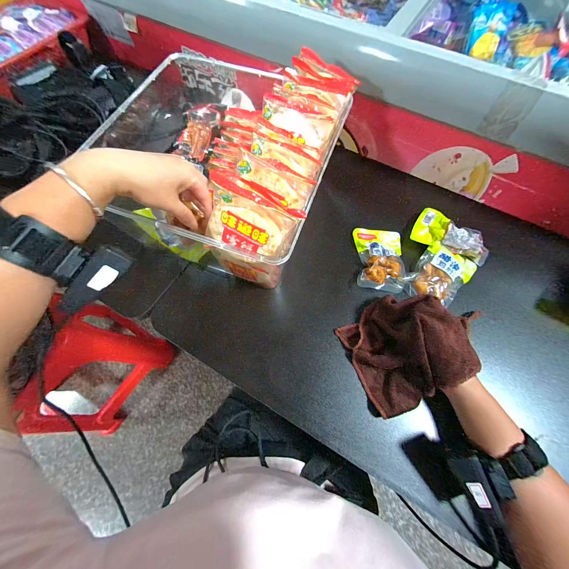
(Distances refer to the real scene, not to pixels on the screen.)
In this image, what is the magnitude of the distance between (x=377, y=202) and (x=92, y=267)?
0.55 meters

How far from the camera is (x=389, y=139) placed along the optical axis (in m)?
0.48

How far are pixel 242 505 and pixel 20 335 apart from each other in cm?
23.0

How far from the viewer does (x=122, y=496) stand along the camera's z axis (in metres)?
0.91

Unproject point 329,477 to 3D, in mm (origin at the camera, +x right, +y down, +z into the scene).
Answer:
(68, 297, 374)

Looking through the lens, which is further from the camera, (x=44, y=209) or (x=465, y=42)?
(x=465, y=42)

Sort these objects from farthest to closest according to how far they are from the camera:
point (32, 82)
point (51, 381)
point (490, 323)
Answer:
1. point (51, 381)
2. point (32, 82)
3. point (490, 323)

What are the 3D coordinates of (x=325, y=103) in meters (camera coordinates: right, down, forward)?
(0.053, -0.238, 0.320)

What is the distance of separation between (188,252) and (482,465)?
467 millimetres

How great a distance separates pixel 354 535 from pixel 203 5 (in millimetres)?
1031

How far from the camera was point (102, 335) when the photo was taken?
768 mm

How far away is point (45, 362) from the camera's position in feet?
2.07

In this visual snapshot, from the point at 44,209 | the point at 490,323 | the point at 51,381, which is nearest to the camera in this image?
the point at 44,209

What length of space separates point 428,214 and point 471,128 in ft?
0.44

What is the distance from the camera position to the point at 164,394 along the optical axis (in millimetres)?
1053

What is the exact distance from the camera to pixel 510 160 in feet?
1.29

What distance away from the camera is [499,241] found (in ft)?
1.73

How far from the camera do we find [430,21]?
21.74 inches

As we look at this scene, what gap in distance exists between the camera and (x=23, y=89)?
1.724 feet

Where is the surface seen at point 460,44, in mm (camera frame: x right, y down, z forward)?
(410, -560, 568)

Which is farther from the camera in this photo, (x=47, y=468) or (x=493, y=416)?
(x=47, y=468)

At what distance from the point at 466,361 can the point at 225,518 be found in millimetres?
292
